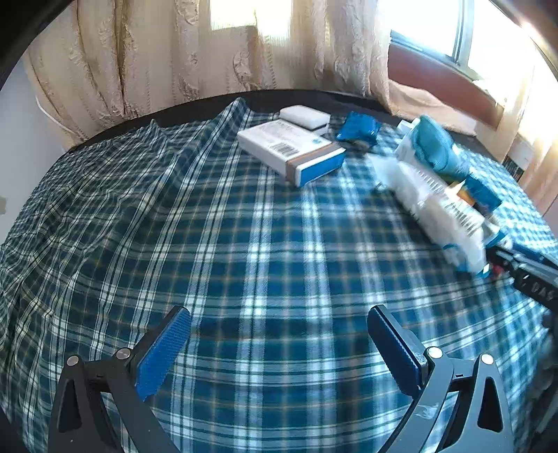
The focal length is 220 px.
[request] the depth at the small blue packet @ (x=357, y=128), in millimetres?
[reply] Depth: 230 mm.
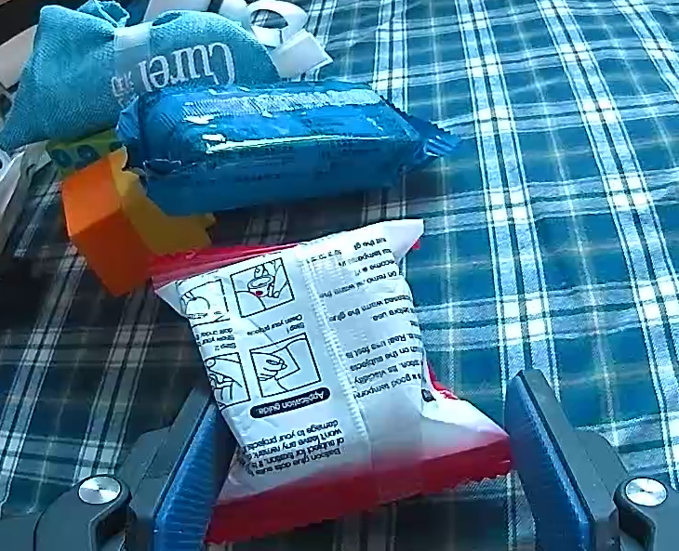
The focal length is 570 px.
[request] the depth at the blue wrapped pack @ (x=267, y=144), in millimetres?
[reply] Depth: 144 mm.
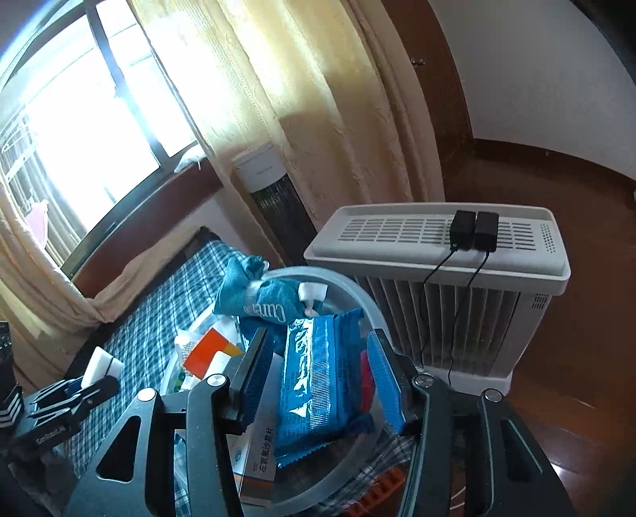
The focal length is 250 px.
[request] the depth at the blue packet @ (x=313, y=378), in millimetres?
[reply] Depth: 125 mm.
